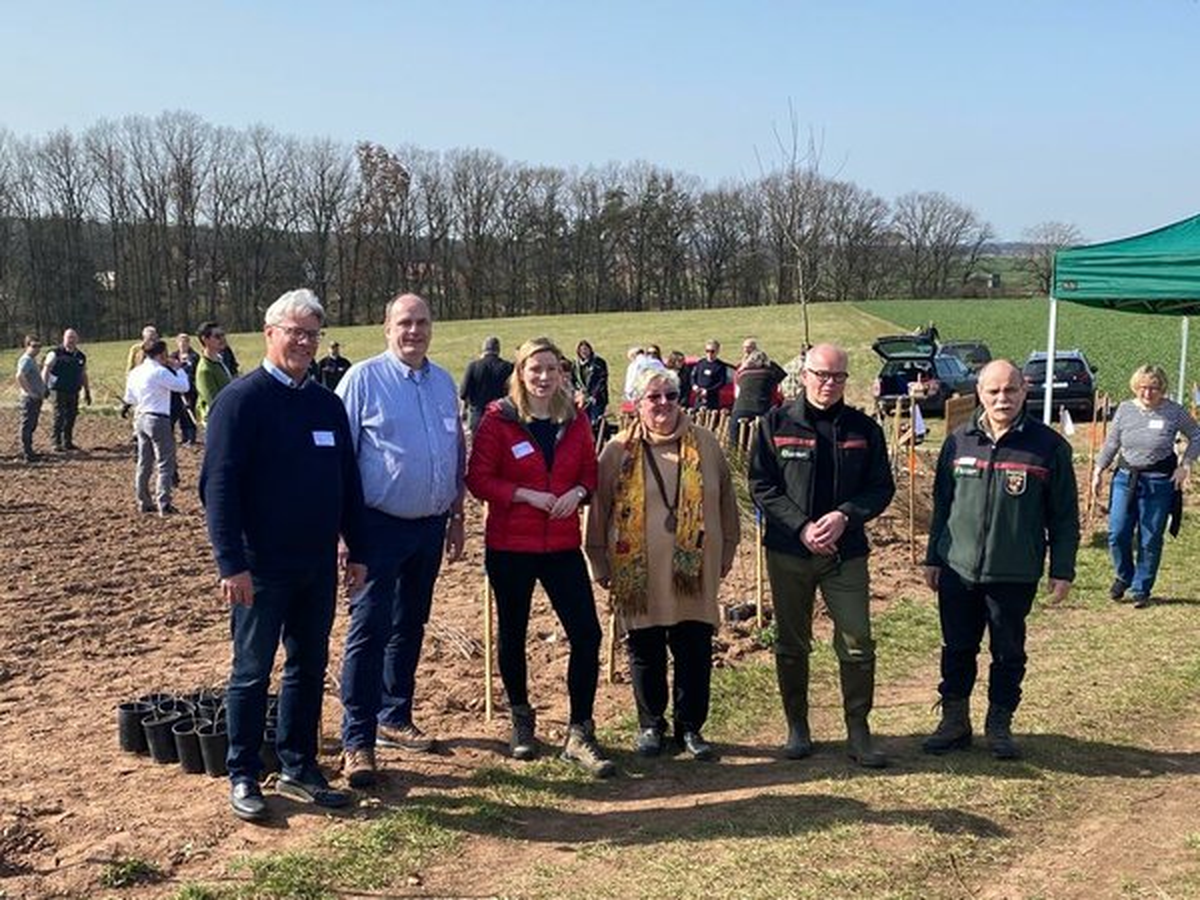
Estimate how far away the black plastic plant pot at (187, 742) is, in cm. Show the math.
Edges: (183, 718), (192, 774)
Actual span ~ 23.6 cm
Span in the image = sqrt((192 - 183)**2 + (774 - 718)**2) = 57 px
Focal length ~ 1100 px
Depth = focal length * actual span / span in the image = 1100 * 23.6 / 57 = 455.4 cm
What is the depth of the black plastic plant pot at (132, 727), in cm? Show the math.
Edges: (134, 700), (130, 754)
Actual span ~ 23.7 cm
Span in the image = sqrt((134 - 130)**2 + (754 - 700)**2) = 54 px
Depth = focal length * actual span / span in the image = 1100 * 23.7 / 54 = 482.8 cm
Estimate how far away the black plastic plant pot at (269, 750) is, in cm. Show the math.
Edges: (267, 728), (272, 774)
Actual span ~ 19.1 cm
Span in the image = sqrt((272 - 267)**2 + (774 - 728)**2) = 46 px
Depth = focal length * actual span / span in the image = 1100 * 19.1 / 46 = 456.7 cm
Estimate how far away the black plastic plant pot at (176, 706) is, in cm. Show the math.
Edges: (158, 704), (194, 704)
Actual span ~ 16.4 cm
Span in the image = 194 - 158 = 36 px
Depth = focal length * actual span / span in the image = 1100 * 16.4 / 36 = 501.1 cm
